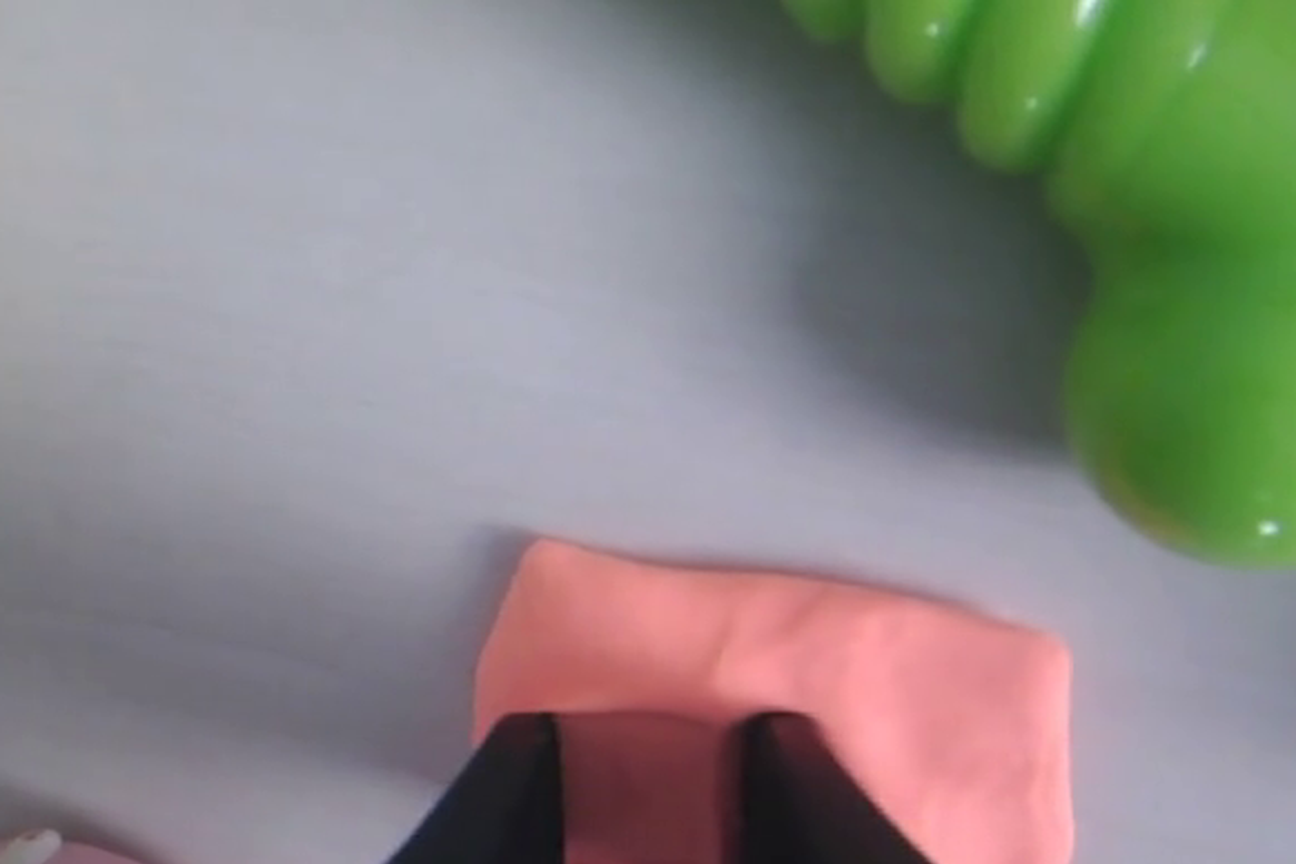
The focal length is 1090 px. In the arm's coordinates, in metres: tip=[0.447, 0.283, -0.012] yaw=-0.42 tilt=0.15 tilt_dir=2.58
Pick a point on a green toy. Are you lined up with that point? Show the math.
Green toy: at (1188, 128)
Going straight down, the gripper lands at: (655, 798)
Offset right in the picture ≈ 0.038 m
Offset up in the picture ≈ 0.071 m
Picture right, in the arm's axes = (cos(yaw), sin(yaw)) = (cos(-0.42), sin(-0.42)) = (0.913, -0.408)
Picture up, in the arm's axes = (-sin(yaw), cos(yaw)) = (0.408, 0.913)
Move = offset right × picture right + offset up × picture up = 0.038 × (0.913, -0.408) + 0.071 × (0.408, 0.913) = (0.064, 0.049) m
Target = tip + move = (0.447, 0.283) + (0.064, 0.049) = (0.511, 0.332) m
Length of the move = √(0.064² + 0.049²) = 0.081 m
Lined up (within 0.02 m)? 0.081 ≥ 0.02, so no
